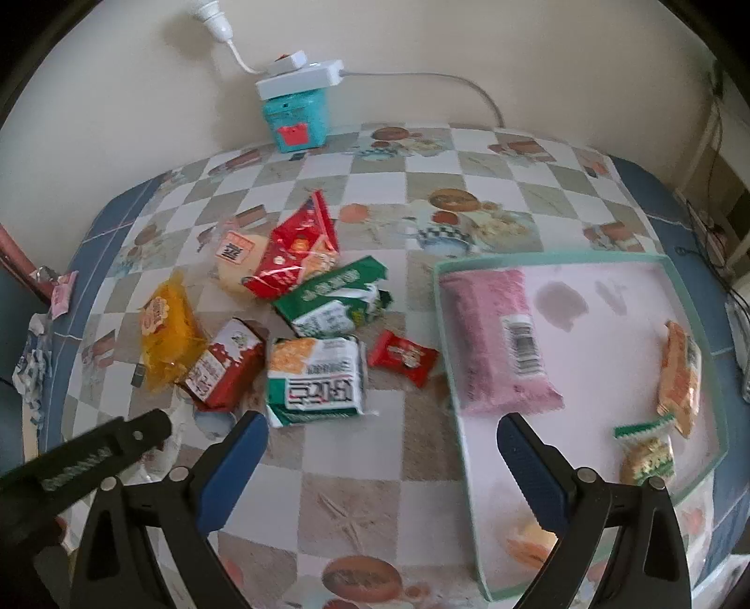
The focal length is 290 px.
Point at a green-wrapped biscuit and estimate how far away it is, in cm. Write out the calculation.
Location: (334, 303)
Edges: (289, 323), (377, 285)
Apparent size = sqrt((377 - 289)^2 + (323 - 285)^2) = 96 px
True size ≈ 6.1 cm
Depth = focal length * true size / apparent size = 290 * 6.1 / 96 = 18.4 cm
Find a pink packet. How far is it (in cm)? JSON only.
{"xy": [498, 347], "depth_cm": 15.9}
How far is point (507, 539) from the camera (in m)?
0.139
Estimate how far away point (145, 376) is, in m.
0.212
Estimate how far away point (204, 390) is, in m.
0.178
